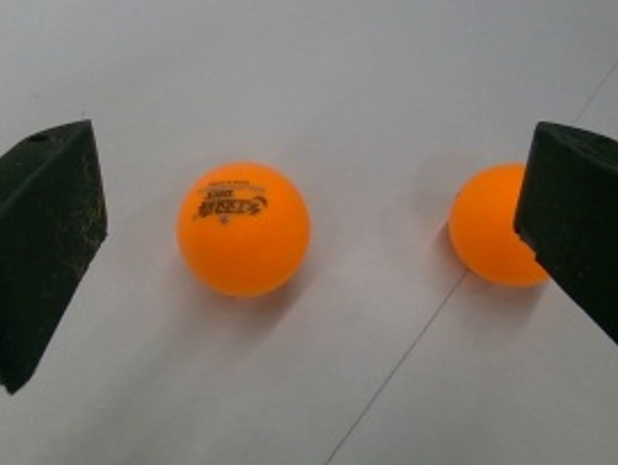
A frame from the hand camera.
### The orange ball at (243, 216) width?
Approximately 3.7 centimeters

